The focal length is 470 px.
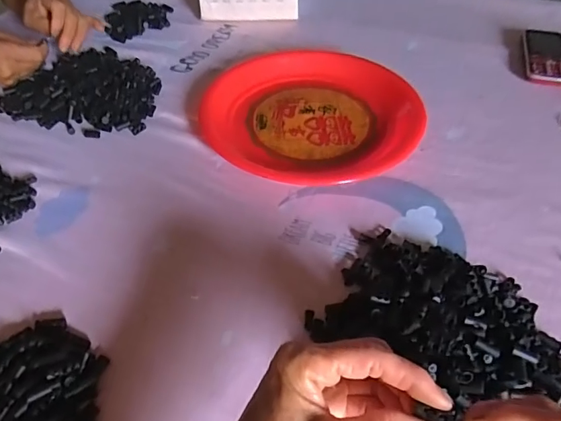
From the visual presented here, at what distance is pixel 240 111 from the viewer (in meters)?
0.585

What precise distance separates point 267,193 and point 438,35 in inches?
16.48

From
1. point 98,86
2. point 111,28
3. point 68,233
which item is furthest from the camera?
point 111,28

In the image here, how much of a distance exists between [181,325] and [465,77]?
0.500 metres

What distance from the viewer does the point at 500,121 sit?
0.575m

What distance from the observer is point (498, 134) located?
0.559 meters

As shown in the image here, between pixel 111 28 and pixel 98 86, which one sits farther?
pixel 111 28

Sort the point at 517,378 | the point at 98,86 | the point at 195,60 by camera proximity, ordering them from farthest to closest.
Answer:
the point at 195,60 > the point at 98,86 > the point at 517,378

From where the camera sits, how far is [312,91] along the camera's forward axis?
619 millimetres

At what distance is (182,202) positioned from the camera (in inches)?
18.74

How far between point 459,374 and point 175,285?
0.236 m

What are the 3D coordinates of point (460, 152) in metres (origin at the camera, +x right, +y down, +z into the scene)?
(0.200, -0.064, 0.539)

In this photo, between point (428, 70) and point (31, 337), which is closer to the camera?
point (31, 337)

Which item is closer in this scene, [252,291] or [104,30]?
[252,291]

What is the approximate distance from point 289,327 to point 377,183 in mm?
194

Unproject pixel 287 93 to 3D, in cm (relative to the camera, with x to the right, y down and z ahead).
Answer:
(0.8, -15.4, 61.5)

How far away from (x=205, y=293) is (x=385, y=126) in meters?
0.301

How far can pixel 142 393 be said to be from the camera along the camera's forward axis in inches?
13.68

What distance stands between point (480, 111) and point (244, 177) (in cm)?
30.6

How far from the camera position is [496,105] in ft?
1.955

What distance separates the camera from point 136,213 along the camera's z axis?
0.463 meters

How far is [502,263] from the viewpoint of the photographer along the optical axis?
436mm

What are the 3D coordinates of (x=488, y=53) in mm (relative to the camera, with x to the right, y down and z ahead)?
(288, -219, 676)
